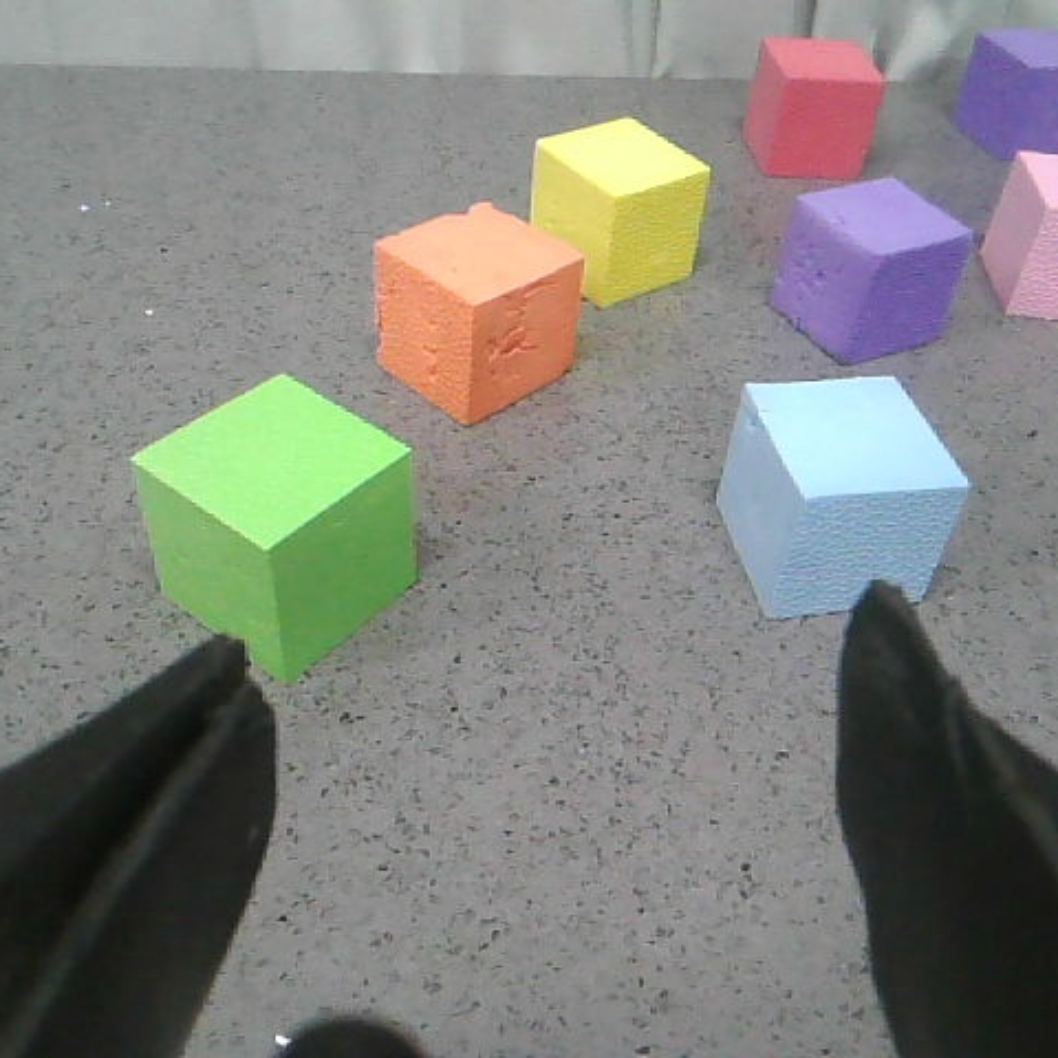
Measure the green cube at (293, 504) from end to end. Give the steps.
Physical size ≈ 9.0 cm
Edges: (174, 598), (384, 434)
Size in pixels = √((384 − 174)² + (598 − 434)²) = 266 px
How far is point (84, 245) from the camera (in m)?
0.526
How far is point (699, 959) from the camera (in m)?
0.291
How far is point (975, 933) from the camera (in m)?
0.087
